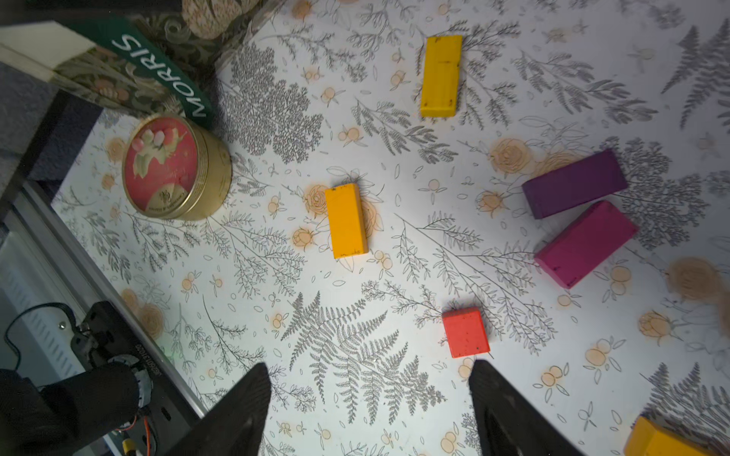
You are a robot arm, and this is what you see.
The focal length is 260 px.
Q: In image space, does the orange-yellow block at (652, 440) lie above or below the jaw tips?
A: Below.
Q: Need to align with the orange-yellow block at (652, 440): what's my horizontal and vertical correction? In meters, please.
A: Right by 0.190 m, down by 0.106 m.
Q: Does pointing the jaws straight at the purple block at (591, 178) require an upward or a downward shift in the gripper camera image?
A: Up.
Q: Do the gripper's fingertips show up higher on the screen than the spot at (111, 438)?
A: Yes.
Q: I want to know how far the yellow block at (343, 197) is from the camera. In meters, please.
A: 0.232 m.
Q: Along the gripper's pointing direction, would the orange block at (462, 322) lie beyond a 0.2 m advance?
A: No.
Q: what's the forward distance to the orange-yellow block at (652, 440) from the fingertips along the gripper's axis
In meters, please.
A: 0.033 m.
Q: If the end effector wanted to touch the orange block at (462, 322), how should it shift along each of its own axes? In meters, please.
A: Right by 0.074 m, down by 0.064 m, forward by 0.090 m.
